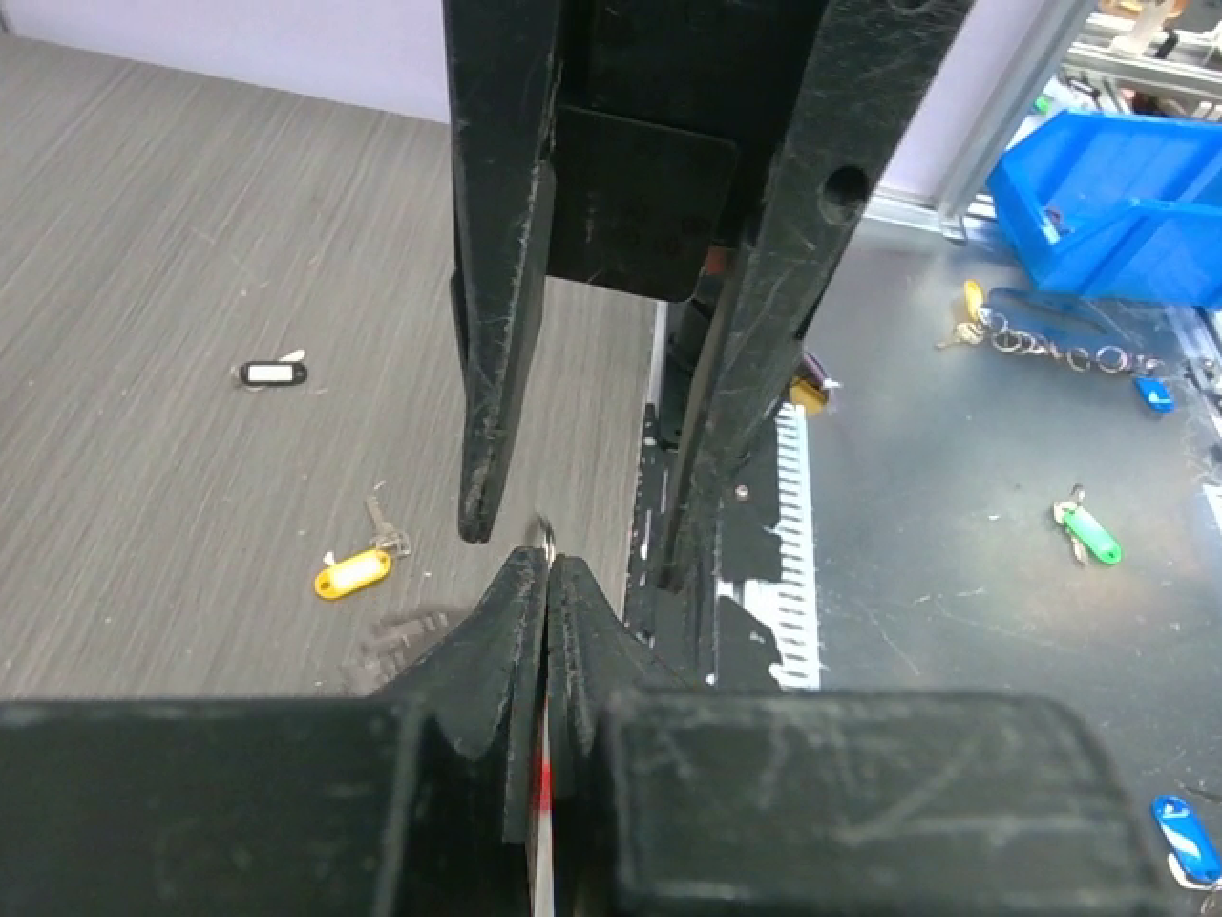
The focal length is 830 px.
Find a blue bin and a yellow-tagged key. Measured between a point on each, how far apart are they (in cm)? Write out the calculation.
Blue bin: at (1154, 209), depth ≈ 70.8 cm
Yellow-tagged key: at (361, 572), depth ≈ 51.7 cm
Offset across the image ≈ 70.3 cm
Depth offset = 70.8 − 51.7 = 19.1 cm
Distance = √(offset across the image² + depth offset²) = √(70.3² + 19.1²) = 72.8 cm
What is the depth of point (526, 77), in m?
0.139
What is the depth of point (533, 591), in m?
0.117
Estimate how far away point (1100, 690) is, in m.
0.541
